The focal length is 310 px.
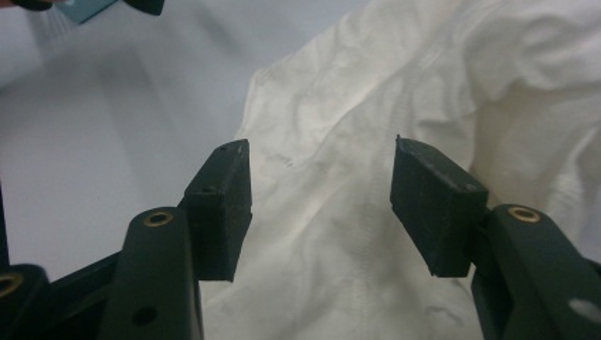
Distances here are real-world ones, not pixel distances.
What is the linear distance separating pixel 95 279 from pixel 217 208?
29mm

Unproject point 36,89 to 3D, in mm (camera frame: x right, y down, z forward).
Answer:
(-239, -72, 277)

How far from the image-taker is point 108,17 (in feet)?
0.980

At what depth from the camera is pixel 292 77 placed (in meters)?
0.212

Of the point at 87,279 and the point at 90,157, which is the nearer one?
the point at 87,279

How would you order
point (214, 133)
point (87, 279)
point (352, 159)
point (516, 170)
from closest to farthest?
point (87, 279) → point (516, 170) → point (352, 159) → point (214, 133)

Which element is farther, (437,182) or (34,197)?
(34,197)

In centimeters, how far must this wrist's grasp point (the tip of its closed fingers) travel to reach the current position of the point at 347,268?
6.0

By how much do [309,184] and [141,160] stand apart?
0.402 ft

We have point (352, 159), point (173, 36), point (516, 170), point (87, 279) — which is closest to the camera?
point (87, 279)

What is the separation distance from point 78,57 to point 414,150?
1.051 feet

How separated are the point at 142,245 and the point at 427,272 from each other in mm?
126

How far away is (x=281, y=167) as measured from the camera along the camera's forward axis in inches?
7.26

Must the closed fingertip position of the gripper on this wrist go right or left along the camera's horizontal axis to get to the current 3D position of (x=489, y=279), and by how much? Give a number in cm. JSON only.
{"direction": "right", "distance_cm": 3.5}

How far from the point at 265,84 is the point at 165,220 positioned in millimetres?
161

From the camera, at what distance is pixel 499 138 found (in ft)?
0.503

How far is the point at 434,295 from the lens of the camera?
0.455 feet

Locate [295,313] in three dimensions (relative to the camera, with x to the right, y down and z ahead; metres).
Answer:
(-0.002, 0.070, 0.149)

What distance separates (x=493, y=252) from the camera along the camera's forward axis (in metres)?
0.068

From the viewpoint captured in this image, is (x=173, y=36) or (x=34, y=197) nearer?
(x=34, y=197)

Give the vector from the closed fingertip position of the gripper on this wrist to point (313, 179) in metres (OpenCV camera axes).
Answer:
(-0.001, -0.001, 0.064)

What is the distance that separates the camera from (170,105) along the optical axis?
22.9 centimetres

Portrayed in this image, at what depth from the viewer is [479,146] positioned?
0.159 meters

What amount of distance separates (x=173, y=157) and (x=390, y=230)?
146mm

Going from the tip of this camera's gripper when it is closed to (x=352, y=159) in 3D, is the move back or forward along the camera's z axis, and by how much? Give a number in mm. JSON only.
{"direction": "forward", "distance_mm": 61}

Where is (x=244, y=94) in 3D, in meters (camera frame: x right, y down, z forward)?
(-0.039, -0.053, 0.217)

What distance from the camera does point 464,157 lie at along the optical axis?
15.9cm
